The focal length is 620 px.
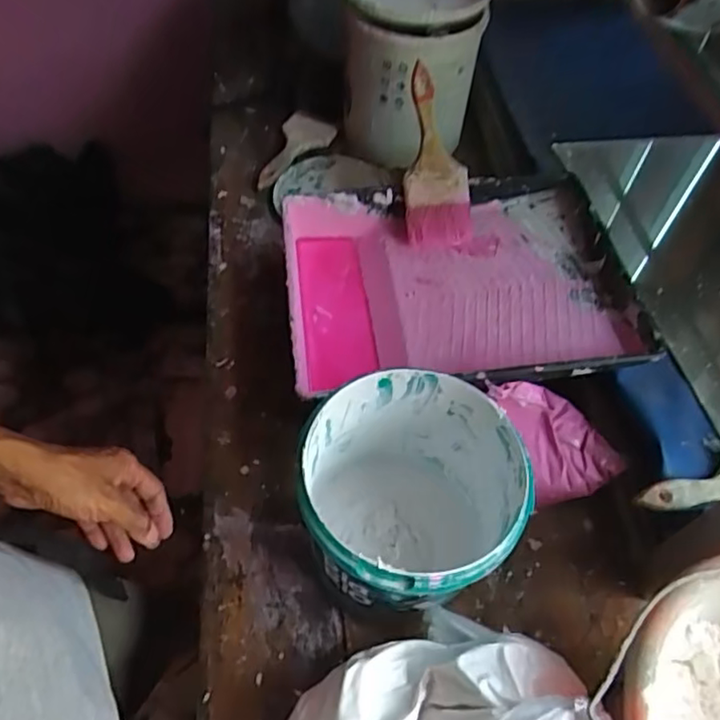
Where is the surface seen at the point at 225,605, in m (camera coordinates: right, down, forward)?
(-0.115, 0.211, 0.535)

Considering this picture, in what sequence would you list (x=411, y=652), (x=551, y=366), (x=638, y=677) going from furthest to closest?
(x=551, y=366), (x=411, y=652), (x=638, y=677)

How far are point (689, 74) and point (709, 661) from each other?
72.8 cm

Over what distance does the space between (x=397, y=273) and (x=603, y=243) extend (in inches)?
9.23

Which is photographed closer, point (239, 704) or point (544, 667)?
point (544, 667)

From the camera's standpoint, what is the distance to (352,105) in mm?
885

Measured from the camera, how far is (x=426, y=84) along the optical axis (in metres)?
0.760

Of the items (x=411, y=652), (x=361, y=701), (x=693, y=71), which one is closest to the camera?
(x=361, y=701)

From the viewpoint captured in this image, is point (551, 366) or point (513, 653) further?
point (551, 366)

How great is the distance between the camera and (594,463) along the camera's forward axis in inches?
23.58

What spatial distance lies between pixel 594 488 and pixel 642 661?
23.7 centimetres

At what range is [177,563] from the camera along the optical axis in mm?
1209

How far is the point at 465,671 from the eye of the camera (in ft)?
1.365

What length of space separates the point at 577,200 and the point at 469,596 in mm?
472

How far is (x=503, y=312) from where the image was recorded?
682mm

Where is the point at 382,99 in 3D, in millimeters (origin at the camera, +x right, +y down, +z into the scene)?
(32, -362, 868)

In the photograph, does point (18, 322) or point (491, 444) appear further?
point (18, 322)

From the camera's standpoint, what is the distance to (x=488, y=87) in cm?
93.4

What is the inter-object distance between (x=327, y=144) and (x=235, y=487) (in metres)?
0.566

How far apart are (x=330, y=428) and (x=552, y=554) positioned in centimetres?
25.0

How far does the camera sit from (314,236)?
78.1 centimetres

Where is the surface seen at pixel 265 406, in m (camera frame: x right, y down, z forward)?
(-0.099, 0.048, 0.654)

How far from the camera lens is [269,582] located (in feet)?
1.804
